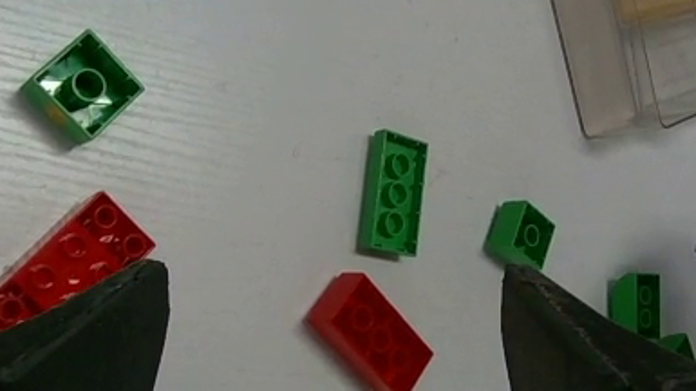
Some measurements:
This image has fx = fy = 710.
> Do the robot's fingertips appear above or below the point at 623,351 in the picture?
Above
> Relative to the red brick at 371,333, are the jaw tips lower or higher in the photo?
Higher
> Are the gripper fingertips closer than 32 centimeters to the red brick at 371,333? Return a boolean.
True
